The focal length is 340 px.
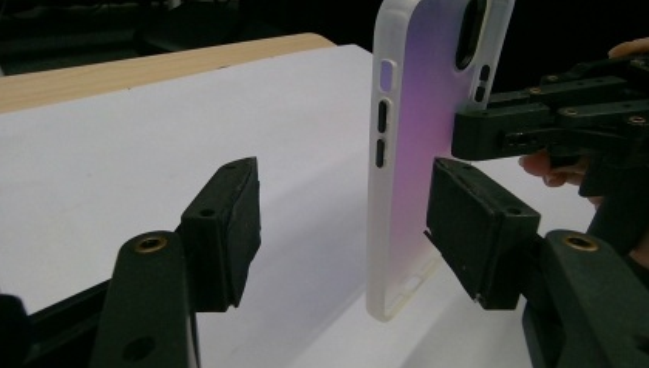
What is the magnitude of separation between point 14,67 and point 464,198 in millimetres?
1851

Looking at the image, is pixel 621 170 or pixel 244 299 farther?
pixel 244 299

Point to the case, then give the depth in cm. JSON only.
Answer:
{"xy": [414, 190], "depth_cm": 15.0}

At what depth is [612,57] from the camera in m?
0.177

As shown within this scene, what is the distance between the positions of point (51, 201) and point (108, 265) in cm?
7.6

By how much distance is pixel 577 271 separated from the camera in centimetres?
6.2

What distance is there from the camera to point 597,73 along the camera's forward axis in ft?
0.562

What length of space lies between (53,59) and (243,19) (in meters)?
1.154

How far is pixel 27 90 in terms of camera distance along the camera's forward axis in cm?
35.6

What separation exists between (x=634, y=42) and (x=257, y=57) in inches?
17.90

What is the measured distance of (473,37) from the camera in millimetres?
135

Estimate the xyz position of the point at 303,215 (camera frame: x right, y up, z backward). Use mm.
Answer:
(-19, -28, -299)

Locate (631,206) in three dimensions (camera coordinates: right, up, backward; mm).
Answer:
(170, -12, -185)

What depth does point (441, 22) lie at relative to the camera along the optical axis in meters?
0.114

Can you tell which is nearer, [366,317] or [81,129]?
[366,317]

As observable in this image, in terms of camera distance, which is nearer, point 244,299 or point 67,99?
point 244,299

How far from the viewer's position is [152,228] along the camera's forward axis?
0.256 m

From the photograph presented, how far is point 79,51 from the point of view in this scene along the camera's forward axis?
4.959 ft
